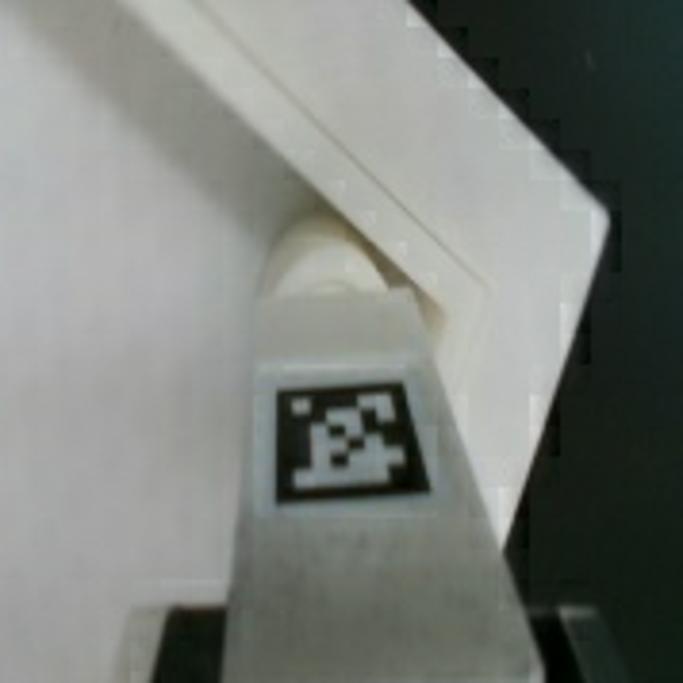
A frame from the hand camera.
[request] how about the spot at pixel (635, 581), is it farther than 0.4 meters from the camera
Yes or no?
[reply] No.
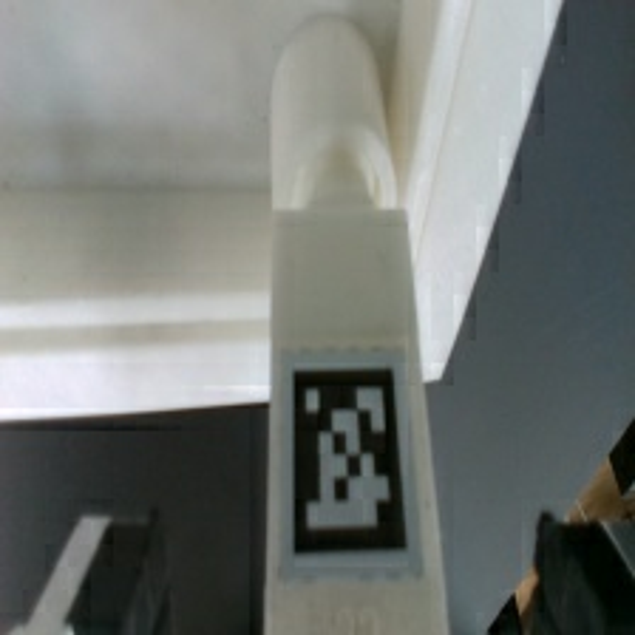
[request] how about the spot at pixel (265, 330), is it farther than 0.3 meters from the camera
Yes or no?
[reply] No.
